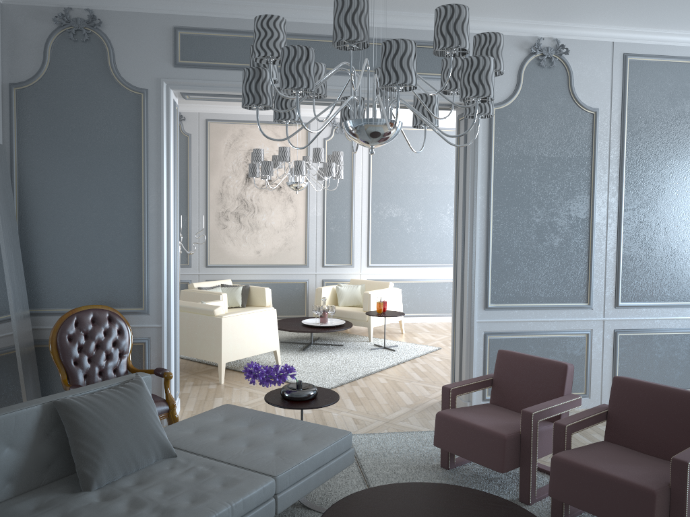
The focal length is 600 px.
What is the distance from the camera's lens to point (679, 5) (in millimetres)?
3764

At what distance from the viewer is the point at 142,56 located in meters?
3.79

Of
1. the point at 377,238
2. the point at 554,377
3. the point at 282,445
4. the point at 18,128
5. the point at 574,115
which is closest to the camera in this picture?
the point at 282,445

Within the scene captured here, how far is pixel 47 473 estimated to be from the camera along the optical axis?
2254mm

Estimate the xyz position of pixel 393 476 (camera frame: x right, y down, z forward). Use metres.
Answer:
(0.26, 1.21, 3.16)

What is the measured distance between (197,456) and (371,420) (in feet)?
5.85

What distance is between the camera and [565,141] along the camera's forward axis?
13.9 feet

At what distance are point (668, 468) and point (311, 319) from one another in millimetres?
4417

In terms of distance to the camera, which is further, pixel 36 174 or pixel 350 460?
pixel 36 174

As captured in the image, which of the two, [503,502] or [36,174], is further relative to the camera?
[36,174]

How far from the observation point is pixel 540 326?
4295 millimetres

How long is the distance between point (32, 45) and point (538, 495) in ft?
12.7

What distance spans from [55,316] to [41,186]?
82 cm

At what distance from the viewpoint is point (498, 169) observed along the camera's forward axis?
419 cm

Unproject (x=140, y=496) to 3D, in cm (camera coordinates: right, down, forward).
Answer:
(-73, 89, 213)

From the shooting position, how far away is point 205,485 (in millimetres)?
2234

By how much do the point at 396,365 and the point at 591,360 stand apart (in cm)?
184

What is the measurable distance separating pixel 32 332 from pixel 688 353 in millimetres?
4588

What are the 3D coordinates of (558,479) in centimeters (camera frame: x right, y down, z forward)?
(91, 99, 256)

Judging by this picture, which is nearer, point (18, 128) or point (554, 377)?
point (554, 377)

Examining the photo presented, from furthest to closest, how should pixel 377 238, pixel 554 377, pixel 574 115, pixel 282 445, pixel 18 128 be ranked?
pixel 377 238 → pixel 574 115 → pixel 18 128 → pixel 554 377 → pixel 282 445

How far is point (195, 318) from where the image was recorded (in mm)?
5134

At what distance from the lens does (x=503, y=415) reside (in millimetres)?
3156
